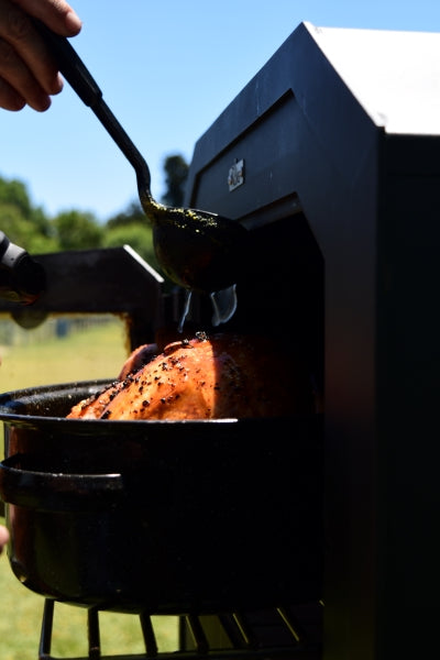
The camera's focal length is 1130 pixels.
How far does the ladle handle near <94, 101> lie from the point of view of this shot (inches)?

Approximately 33.9 in.

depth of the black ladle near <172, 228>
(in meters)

That's 0.905 m.

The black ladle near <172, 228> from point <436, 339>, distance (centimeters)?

I'd say 33.5 cm.

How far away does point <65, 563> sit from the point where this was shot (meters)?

Looks like 0.714 m.

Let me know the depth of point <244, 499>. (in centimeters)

Its depth is about 69.7 cm.

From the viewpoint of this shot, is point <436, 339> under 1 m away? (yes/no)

Yes.

